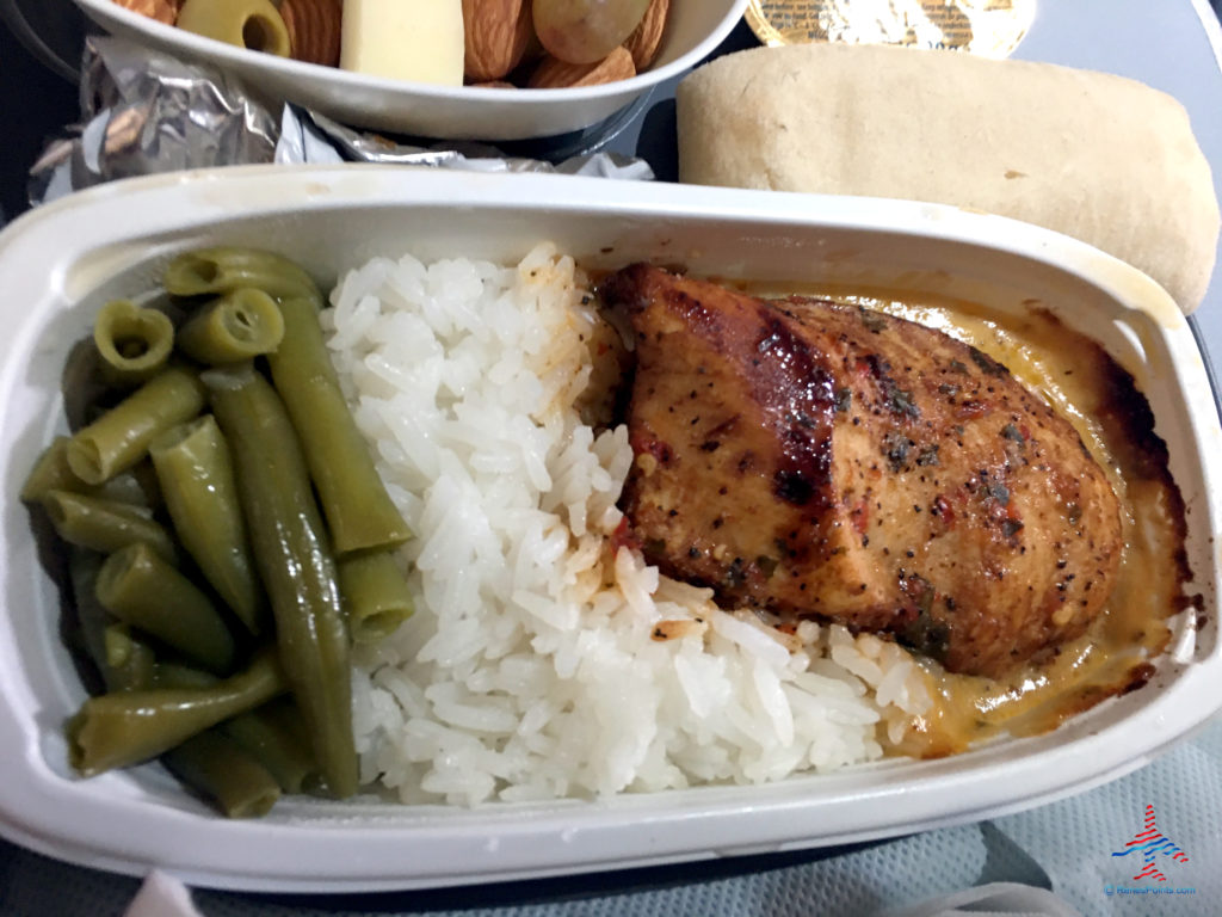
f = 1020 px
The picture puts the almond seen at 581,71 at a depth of 6.4in.
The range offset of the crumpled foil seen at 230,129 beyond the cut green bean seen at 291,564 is 1.1in.
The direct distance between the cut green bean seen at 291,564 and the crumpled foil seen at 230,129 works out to 2.7in.
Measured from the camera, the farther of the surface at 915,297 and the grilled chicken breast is the surface at 915,297.
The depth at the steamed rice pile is 5.1in.
